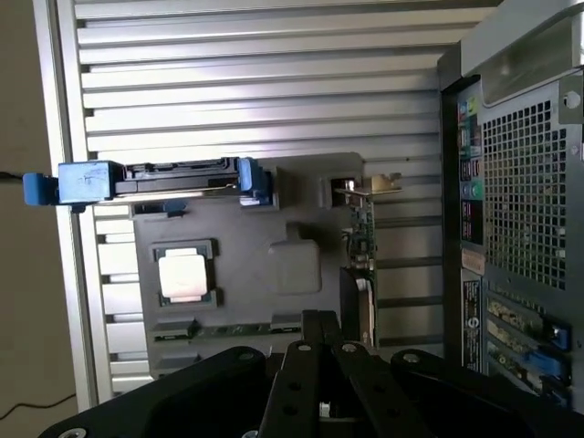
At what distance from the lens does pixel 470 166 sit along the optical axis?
307 millimetres

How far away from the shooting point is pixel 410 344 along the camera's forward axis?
1.176 feet

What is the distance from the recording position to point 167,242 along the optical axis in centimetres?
33.0

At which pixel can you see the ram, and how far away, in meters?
[219,330], 0.335 meters

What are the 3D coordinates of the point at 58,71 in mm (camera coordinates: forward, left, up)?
(338, 221, 144)

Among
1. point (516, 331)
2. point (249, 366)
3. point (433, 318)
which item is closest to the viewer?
point (249, 366)

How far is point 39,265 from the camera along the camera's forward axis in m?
1.22

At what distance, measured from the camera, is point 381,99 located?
0.34 meters

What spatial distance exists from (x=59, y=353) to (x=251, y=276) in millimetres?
1261

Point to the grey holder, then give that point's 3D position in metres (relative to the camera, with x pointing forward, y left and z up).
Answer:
[292, 214], at (0.336, -0.001, 0.008)

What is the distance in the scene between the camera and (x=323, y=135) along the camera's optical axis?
34.1 cm

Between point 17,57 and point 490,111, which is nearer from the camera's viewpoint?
point 490,111

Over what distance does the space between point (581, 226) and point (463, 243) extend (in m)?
0.14

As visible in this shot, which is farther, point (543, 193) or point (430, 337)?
point (430, 337)

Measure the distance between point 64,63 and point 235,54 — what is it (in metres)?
0.16

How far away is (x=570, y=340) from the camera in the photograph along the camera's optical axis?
206mm

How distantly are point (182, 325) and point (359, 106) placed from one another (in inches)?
10.39

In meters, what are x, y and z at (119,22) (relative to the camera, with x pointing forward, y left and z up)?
(0.334, 0.161, 0.189)

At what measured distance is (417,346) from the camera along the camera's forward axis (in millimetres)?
359
